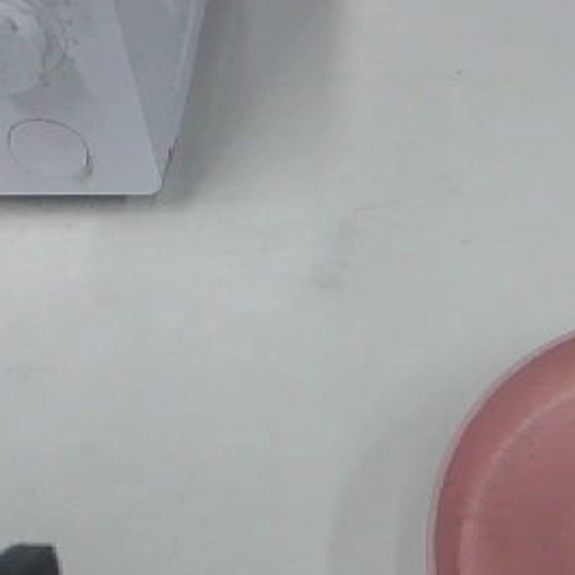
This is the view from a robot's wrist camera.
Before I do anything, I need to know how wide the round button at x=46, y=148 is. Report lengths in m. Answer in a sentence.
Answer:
The true width of the round button at x=46, y=148 is 0.035 meters.
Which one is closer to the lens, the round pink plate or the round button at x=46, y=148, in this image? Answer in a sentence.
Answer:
Depth-wise, of the round pink plate and the round button at x=46, y=148, the nearer is the round pink plate.
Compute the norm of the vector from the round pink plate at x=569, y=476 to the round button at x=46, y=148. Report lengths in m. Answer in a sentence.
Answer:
Measured point to point, the round pink plate at x=569, y=476 and the round button at x=46, y=148 are 0.270 meters apart.
